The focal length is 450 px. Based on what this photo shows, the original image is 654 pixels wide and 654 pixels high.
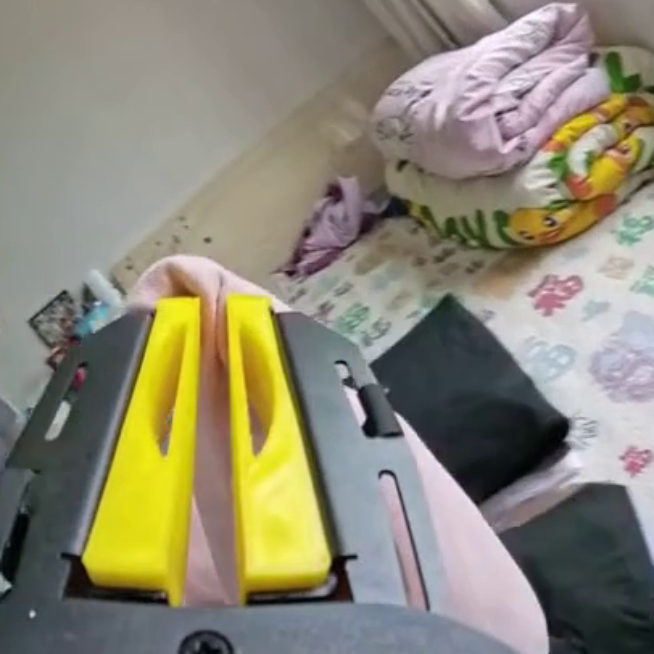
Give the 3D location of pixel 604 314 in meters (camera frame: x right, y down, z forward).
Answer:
(0.512, -0.016, 0.766)

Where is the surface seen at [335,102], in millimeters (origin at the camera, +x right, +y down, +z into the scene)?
(84, -1080, 2056)

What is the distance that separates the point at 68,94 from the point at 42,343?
139.3cm

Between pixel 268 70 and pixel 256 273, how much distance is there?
100.3 cm

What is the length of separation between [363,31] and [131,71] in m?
1.172

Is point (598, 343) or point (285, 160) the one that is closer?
point (598, 343)

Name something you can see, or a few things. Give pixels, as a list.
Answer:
- pink long sleeve [471, 569]

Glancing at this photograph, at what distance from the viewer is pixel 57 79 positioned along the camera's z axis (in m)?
1.782

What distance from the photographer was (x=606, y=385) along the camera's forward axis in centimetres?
65.9

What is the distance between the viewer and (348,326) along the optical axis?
1.408m

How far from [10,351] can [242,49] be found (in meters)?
2.118

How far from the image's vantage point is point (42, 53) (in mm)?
1718

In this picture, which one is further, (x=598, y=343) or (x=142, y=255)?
(x=142, y=255)

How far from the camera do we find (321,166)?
212.7cm

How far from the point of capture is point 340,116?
2077 mm

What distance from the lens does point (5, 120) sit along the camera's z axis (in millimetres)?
1787

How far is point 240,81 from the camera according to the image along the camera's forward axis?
1.964 m
